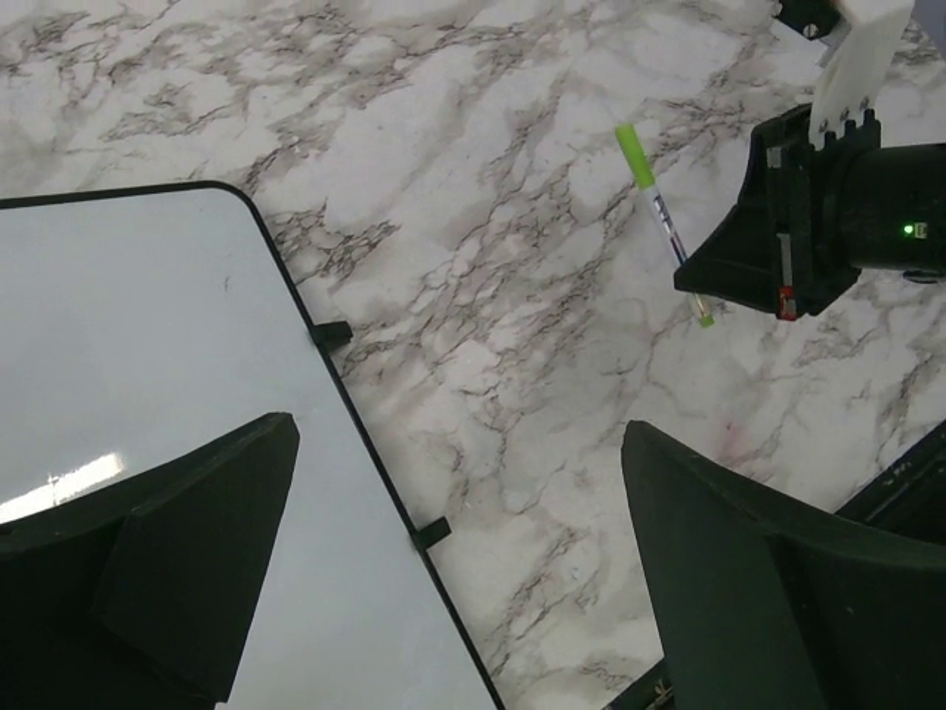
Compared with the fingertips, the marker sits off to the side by four inches right.
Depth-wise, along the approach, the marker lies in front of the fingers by ten inches.
